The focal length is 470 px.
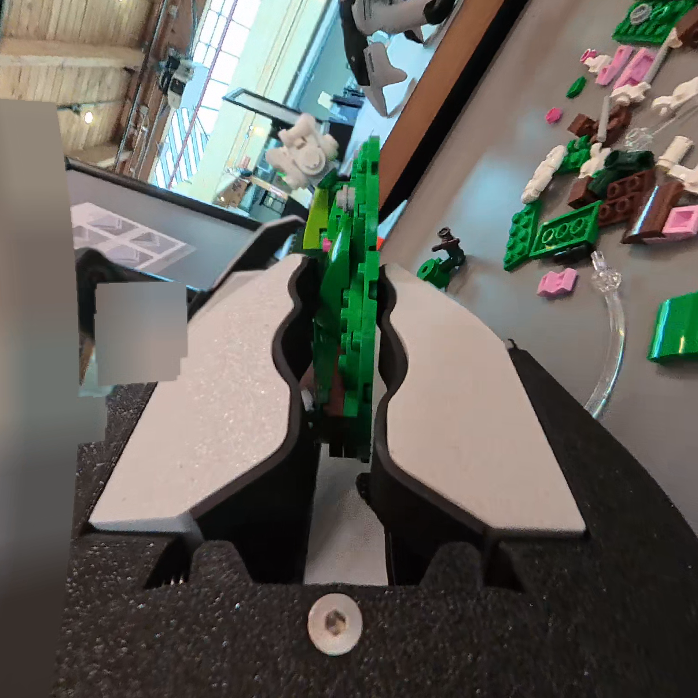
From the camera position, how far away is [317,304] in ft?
0.411

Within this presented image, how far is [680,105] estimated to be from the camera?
143 millimetres

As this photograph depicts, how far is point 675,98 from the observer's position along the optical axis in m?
0.146

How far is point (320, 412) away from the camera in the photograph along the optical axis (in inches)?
4.85

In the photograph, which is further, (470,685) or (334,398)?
(334,398)

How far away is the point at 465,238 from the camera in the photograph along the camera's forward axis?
0.280 m

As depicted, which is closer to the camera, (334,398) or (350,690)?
(350,690)

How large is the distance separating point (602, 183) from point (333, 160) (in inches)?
3.95

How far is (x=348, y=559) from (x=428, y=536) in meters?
0.185

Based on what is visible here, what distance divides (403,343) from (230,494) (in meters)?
0.045

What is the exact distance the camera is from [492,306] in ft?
0.694

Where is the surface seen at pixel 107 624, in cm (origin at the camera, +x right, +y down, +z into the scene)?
(-2.5, 2.8, 5.2)

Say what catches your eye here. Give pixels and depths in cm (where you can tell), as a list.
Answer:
- green curved tile [687,323]: 11.1 cm
- clear tube [612,348]
- green lego model [347,305]: 11.9 cm

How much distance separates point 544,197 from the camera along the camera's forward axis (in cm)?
20.8

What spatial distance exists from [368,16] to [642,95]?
433mm

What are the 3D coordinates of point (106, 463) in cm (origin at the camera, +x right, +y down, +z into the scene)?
(-3.7, 1.7, 7.2)

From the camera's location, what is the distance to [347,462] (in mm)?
304
